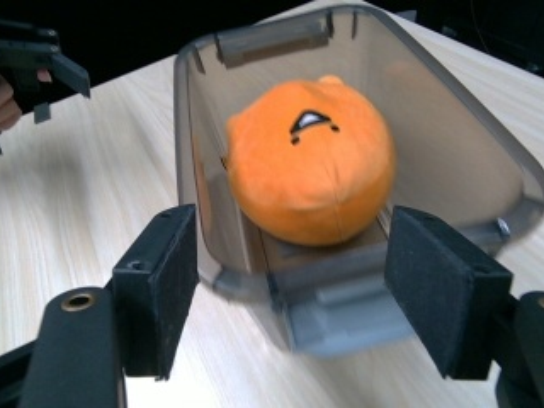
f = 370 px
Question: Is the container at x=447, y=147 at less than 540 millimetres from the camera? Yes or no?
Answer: Yes

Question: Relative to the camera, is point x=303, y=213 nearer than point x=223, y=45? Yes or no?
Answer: Yes

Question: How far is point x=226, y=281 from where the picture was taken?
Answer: About 147 millimetres

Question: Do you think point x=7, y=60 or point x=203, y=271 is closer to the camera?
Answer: Point x=203, y=271

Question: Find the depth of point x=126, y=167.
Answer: About 404 millimetres

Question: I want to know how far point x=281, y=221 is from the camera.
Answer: About 244 millimetres

